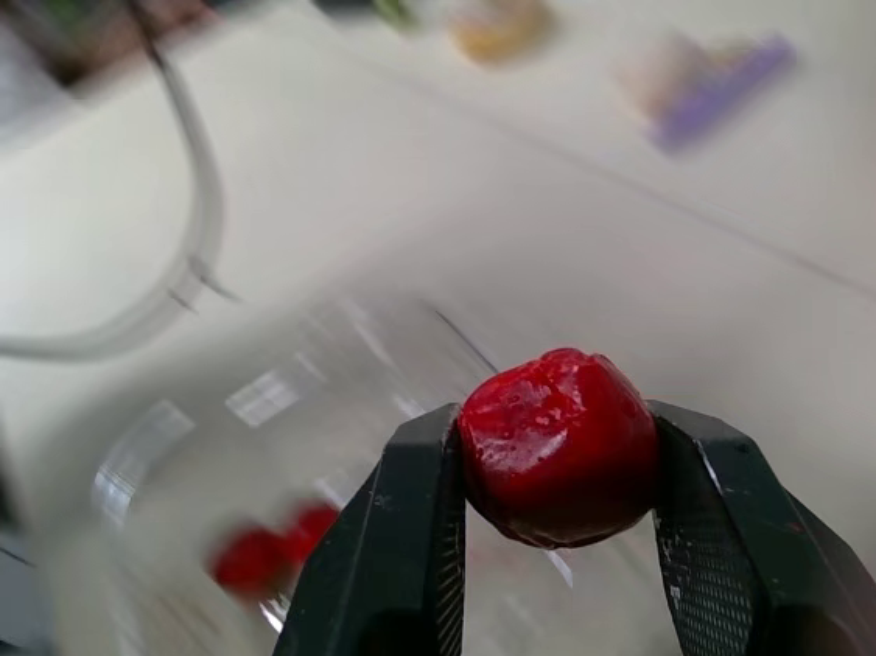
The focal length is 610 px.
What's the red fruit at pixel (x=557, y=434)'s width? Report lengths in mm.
26 millimeters
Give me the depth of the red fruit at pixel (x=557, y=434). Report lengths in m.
0.081 meters
